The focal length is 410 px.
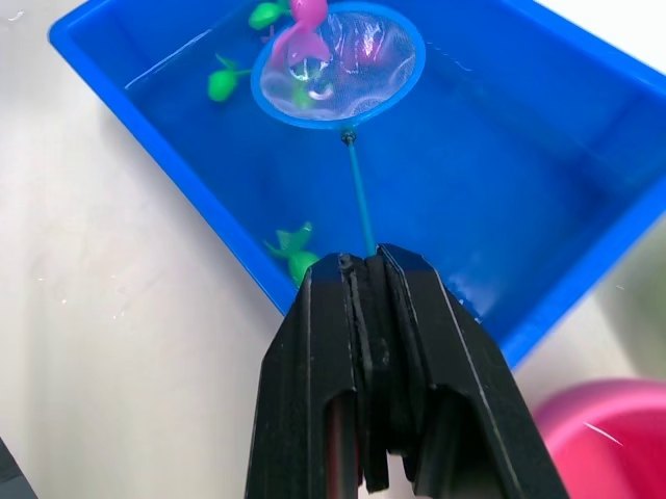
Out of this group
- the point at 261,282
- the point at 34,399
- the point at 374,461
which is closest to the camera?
the point at 374,461

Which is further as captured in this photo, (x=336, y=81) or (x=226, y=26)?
(x=226, y=26)

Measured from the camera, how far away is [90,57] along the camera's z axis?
0.817 ft

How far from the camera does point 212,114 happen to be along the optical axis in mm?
280

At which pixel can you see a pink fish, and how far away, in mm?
[305, 43], 186 mm

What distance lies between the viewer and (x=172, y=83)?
0.288 metres

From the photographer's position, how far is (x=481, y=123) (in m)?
0.247

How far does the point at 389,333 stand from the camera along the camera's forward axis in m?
0.067

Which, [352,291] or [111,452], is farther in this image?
[111,452]

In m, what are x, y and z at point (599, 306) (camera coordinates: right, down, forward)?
(0.136, 0.031, 0.206)

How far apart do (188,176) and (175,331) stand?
0.336 feet

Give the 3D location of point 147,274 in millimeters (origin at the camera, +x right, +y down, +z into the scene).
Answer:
(-118, 18, 258)

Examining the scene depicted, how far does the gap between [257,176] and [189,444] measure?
0.521 feet

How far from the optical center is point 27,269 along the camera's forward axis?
0.267 meters

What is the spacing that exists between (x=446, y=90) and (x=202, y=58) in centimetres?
17.3

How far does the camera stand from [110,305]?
0.253 metres

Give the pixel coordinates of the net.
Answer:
(338, 64)

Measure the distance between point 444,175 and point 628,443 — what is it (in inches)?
6.10

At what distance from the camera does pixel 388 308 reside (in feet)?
0.236
